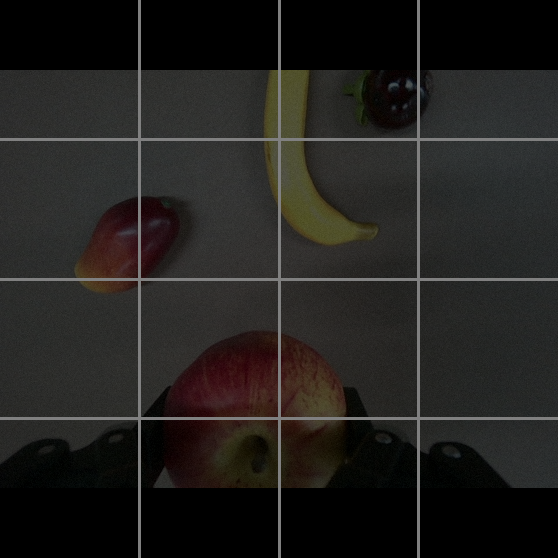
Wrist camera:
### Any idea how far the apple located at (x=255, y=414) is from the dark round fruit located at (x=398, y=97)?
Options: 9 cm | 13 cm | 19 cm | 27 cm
27 cm

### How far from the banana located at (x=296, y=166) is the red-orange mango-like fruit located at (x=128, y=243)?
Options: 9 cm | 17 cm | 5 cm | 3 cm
17 cm

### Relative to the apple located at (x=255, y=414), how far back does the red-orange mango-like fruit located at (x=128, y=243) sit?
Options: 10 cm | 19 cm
19 cm

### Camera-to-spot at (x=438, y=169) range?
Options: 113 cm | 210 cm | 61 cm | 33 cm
33 cm

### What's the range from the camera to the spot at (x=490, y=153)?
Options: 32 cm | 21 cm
32 cm

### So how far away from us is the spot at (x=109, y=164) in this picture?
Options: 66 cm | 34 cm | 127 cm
34 cm

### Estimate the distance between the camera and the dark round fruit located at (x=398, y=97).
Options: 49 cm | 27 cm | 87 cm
27 cm

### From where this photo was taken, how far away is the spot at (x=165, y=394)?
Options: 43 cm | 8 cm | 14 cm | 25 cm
14 cm

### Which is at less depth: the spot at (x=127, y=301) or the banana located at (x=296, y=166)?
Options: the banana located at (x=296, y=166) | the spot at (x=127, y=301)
the banana located at (x=296, y=166)

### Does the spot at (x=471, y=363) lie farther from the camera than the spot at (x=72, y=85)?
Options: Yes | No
Yes

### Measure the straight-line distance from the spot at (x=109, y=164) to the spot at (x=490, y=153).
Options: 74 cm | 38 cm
38 cm

